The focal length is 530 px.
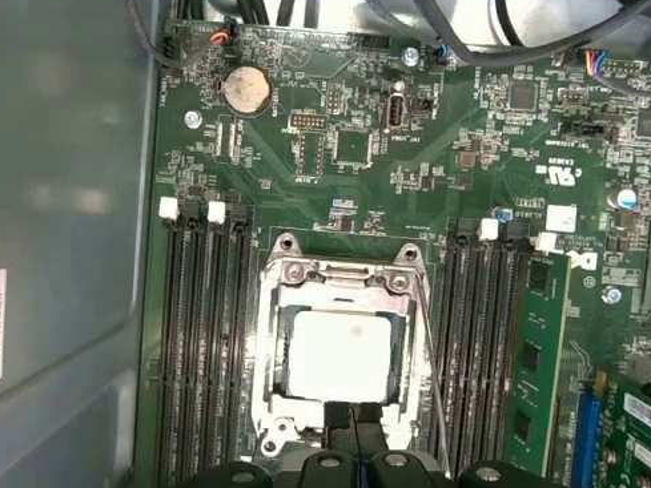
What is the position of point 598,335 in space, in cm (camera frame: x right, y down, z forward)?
(12.4, 4.2, 24.1)

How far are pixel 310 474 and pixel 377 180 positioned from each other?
0.15 m

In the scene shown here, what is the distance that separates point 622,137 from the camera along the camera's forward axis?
23.4 centimetres

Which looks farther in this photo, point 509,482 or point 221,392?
point 221,392

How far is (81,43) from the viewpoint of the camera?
0.16m

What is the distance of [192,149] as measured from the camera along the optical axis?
9.25 inches

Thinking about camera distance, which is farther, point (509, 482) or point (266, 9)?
point (266, 9)

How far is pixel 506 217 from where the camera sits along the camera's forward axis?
0.748 ft

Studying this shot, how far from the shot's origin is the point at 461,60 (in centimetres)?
23.1

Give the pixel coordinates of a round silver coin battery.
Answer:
(245,85)

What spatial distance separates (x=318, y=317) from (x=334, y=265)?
0.02m

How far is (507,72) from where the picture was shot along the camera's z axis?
0.23 meters

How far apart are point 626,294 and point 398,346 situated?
0.348 feet

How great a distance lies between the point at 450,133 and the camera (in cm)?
23.4

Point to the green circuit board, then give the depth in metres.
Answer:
[340, 149], 0.235 metres

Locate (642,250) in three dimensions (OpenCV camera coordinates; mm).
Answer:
(143, 3, 238)

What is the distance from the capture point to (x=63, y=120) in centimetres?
15.7

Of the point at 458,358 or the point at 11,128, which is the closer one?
the point at 11,128

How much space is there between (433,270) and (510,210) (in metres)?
0.04
